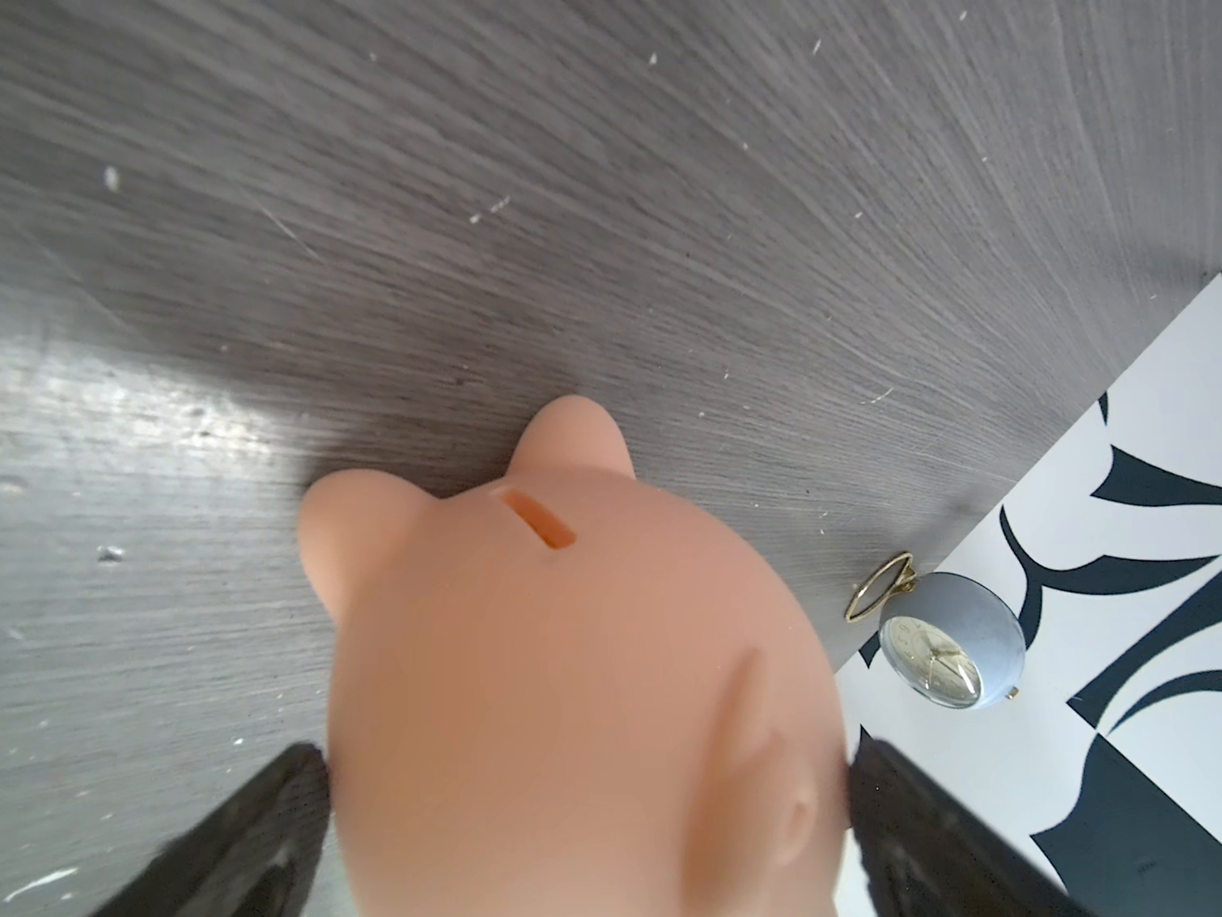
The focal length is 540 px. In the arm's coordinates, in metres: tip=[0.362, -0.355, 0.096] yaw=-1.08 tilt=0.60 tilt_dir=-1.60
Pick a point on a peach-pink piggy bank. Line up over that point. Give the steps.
Peach-pink piggy bank: pixel (587, 719)
Where the gripper would land: (429, 490)
Error right in the picture ≈ 0.001 m
Error up in the picture ≈ 0.023 m, ignoring height (the point only appears below the landing spot because of the viewpoint)
Picture right, in the arm's axes = (cos(yaw), sin(yaw)) = (cos(-1.08), sin(-1.08)) = (0.471, -0.882)
Picture up, in the arm's axes = (-sin(yaw), cos(yaw)) = (0.882, 0.471)
Move = error right * picture right + error up * picture up = 0.001 * (0.471, -0.882) + 0.023 * (0.882, 0.471) = (0.021, 0.010) m
Target = tip + move = (0.362, -0.355) + (0.021, 0.010) = (0.383, -0.345) m
Length of the move = sqrt(0.021^2 + 0.010^2) = 0.023 m
Lined up to begin with (within 0.02 m)? 0.023 >= 0.02, so no
